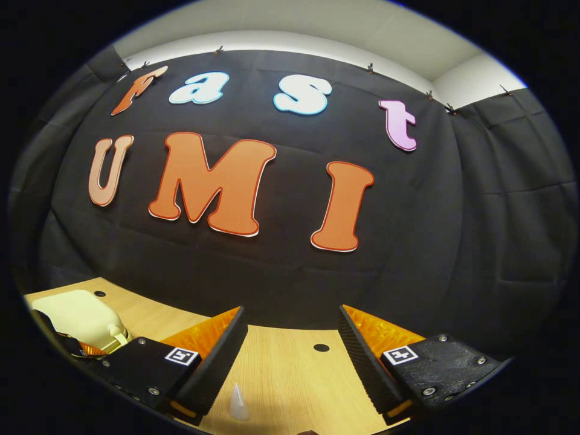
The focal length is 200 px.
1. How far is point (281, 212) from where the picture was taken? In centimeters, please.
about 53.6 centimeters
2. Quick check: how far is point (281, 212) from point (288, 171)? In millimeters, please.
about 132 millimeters
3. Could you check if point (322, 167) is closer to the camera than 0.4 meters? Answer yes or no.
no
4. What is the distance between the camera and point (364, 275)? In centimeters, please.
about 59.1 centimeters
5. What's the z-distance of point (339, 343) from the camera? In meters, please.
about 0.528 meters
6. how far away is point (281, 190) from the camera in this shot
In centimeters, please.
about 53.3 centimeters
